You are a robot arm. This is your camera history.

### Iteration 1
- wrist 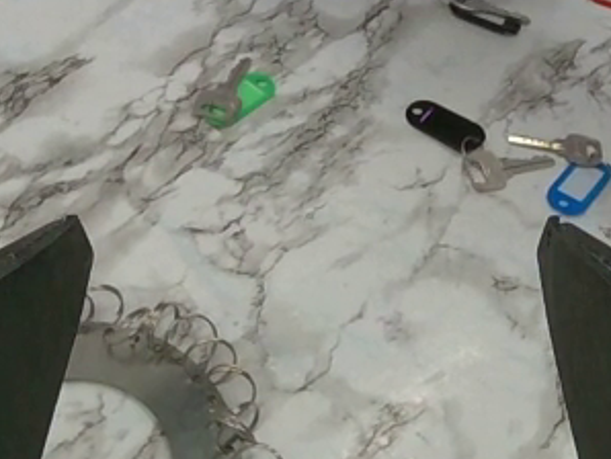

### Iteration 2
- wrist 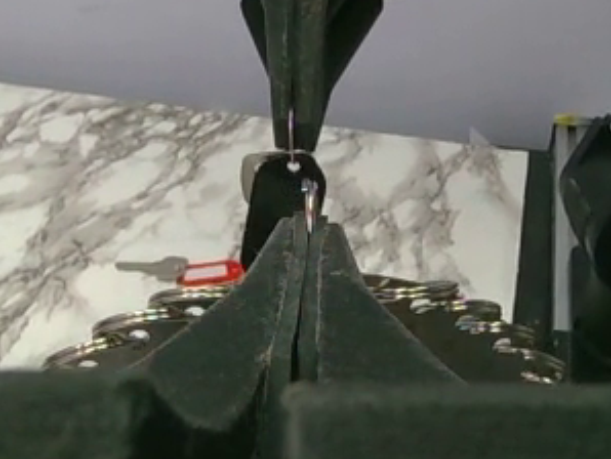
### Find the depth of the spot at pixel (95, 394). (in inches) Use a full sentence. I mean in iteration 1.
The spot at pixel (95, 394) lies at roughly 13.7 in from the camera.

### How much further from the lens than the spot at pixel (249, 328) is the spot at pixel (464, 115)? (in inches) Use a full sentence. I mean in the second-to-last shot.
From the camera, the spot at pixel (464, 115) is more distant than the spot at pixel (249, 328) by 3.4 in.

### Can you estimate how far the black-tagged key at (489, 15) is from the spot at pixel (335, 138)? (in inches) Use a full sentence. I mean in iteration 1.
The straight-line distance between the spot at pixel (335, 138) and the black-tagged key at (489, 15) is 6.0 in.

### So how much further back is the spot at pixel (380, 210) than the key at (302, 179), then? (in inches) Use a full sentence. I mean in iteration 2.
Measured from the camera, the spot at pixel (380, 210) sits behind the key at (302, 179) by 16.3 in.

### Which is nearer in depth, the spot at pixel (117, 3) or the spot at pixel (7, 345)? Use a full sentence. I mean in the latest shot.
Between the spot at pixel (117, 3) and the spot at pixel (7, 345), the one closer to the camera is the spot at pixel (7, 345).

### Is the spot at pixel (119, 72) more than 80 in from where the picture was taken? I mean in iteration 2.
no

